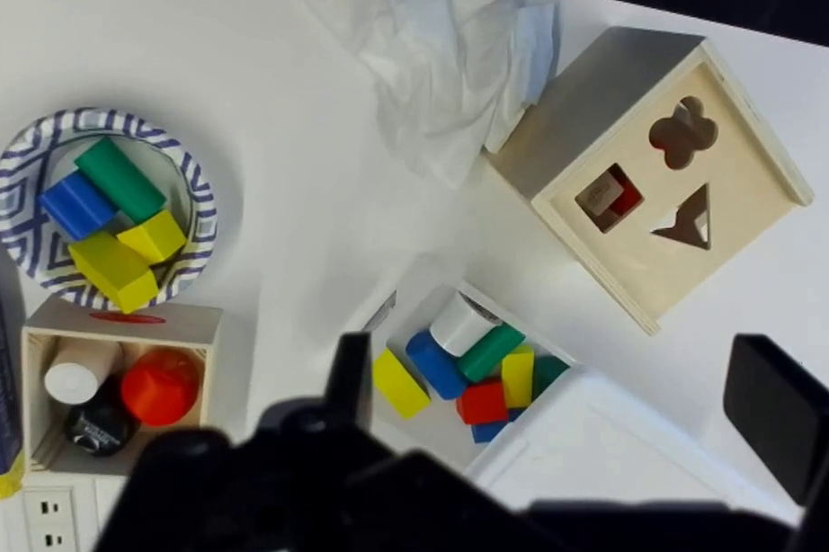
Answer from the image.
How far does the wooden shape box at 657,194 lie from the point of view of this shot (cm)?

about 43.6 centimeters

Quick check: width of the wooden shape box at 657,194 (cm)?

about 14.5 centimeters

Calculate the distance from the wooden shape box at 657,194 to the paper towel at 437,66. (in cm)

about 18.6 centimeters

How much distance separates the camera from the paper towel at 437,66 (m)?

about 0.492 meters

